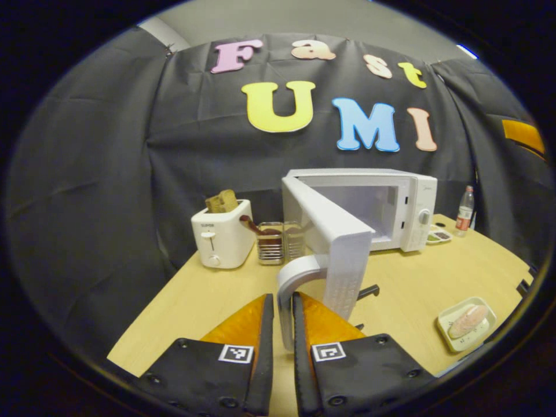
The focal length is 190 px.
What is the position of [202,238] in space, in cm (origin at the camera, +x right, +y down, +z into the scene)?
(-19.9, 8.9, 45.7)

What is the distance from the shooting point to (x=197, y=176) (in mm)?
766

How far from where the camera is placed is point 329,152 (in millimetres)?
775

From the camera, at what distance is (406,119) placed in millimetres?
718

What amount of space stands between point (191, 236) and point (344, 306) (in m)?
0.87

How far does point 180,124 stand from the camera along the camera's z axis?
2.287ft

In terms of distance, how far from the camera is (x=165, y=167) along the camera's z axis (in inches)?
29.11

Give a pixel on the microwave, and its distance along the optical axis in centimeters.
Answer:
(401,208), 44.4 centimeters

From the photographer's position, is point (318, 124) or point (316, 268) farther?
point (318, 124)

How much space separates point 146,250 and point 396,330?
2.964ft

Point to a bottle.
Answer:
(465, 207)

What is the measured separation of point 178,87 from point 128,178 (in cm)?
58.5

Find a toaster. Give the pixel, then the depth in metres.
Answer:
[222,234], 0.454 metres

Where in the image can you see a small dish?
(439,236)

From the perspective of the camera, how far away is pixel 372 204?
0.60 m

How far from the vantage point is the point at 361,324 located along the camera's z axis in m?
0.24

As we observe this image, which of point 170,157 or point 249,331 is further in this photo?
point 170,157

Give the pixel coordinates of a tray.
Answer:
(479, 336)

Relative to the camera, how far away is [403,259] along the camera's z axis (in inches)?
17.26

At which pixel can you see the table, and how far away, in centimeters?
(187, 307), 31.3 centimeters

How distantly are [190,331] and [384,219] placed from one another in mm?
623

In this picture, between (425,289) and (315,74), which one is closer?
(425,289)

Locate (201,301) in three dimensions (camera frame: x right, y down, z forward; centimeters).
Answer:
(-17.2, 23.5, 34.1)
